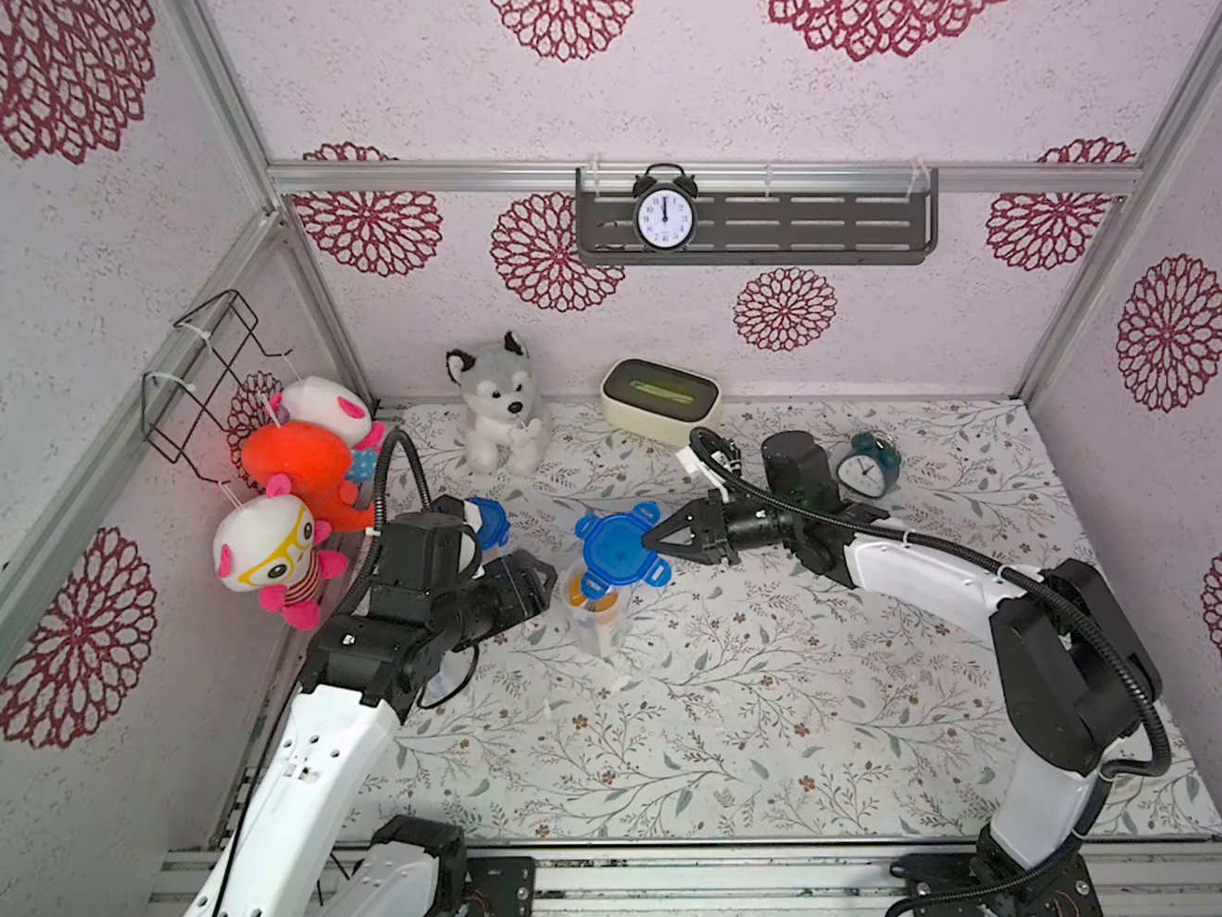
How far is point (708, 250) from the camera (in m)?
0.956
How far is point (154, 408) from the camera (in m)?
0.727
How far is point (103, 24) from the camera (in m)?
0.693
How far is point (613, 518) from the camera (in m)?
0.814
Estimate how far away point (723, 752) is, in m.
0.858
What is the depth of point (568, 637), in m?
0.946
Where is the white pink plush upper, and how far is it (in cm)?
(305, 398), 95.7 cm
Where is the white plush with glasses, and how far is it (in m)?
(269, 543), 0.812 m
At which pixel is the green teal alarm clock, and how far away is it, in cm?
(868, 468), 107.5 cm
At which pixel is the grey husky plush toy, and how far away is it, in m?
(502, 390), 1.007 m
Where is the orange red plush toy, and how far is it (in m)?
(310, 456), 0.907 m
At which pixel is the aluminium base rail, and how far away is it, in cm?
(1216, 887), 77.2 cm
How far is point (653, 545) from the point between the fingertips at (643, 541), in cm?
1.8
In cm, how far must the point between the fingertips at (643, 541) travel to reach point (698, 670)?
23.2
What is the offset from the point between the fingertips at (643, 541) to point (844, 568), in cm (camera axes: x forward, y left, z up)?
-12.9, -20.0, -1.3
